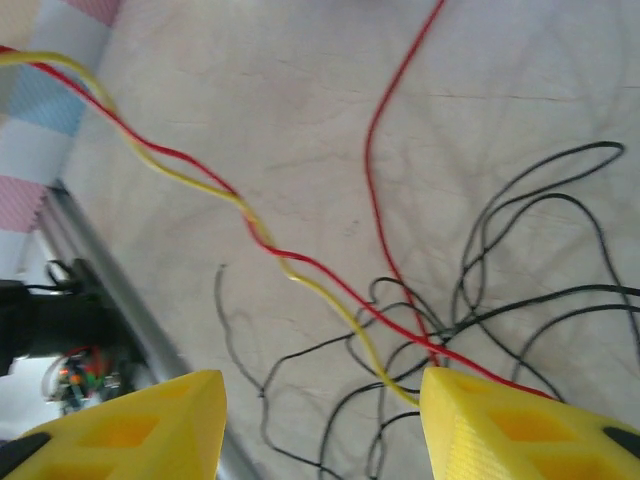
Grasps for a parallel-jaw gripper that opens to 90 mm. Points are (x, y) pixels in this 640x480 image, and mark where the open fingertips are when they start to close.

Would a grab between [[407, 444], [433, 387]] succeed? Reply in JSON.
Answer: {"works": false, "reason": "misses"}

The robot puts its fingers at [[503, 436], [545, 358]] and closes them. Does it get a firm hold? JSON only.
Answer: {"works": false, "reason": "misses"}

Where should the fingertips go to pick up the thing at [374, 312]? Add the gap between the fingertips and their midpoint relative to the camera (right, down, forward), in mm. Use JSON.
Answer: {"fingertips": [[410, 361], [430, 313]], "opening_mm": 26, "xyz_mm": [53, 48, 197]}

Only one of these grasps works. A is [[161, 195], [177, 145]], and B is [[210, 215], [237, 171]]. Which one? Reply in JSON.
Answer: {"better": "B", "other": "off_balance"}

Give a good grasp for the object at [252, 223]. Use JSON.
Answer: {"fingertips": [[229, 213], [238, 181]]}

